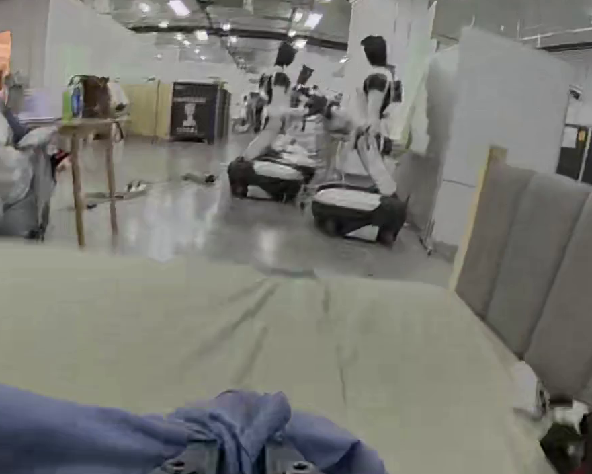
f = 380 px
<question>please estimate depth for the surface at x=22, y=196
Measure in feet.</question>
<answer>About 3.7 ft</answer>
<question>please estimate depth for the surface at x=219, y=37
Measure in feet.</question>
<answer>About 22.0 ft</answer>
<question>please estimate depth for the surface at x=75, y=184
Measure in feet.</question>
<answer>About 5.6 ft</answer>
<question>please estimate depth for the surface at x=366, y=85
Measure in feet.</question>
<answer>About 8.6 ft</answer>
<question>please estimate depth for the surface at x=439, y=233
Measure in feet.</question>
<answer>About 9.7 ft</answer>
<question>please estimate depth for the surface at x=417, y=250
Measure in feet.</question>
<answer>About 9.8 ft</answer>
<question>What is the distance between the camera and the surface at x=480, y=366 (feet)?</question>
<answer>About 2.0 ft</answer>
